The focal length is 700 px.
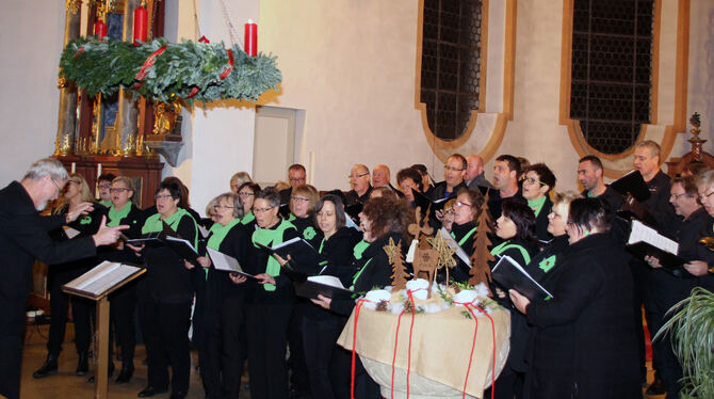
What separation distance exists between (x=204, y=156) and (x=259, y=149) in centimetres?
241

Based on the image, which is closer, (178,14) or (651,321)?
(651,321)

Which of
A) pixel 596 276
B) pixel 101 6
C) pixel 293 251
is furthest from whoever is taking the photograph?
pixel 101 6

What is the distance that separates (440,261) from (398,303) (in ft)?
1.36

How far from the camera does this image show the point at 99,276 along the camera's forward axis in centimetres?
432

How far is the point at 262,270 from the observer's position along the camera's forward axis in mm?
4992

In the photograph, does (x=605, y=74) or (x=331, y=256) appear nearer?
(x=331, y=256)

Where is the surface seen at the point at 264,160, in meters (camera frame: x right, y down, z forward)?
(-1.28, -0.54, 9.78)

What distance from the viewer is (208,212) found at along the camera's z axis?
19.8 ft

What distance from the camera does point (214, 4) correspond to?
7.15 meters

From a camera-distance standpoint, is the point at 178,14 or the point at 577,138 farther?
the point at 577,138

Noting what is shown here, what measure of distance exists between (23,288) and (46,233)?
33 centimetres

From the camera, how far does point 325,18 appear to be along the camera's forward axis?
9859 millimetres

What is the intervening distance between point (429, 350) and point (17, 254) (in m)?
2.35

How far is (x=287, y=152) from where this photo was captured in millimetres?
9906

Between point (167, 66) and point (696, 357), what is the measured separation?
10.0 ft

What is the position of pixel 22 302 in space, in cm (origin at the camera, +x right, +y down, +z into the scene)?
(-188, 58, 395)

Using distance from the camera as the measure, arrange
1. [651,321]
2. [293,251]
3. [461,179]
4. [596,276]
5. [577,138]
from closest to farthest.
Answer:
[596,276] < [293,251] < [651,321] < [461,179] < [577,138]

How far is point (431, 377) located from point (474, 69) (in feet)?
29.8

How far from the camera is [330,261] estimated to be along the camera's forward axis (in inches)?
188

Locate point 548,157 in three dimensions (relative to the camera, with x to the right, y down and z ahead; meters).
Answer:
(3.18, -0.70, 11.69)

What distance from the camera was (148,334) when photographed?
17.7 ft

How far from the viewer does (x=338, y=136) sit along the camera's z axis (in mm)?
10117
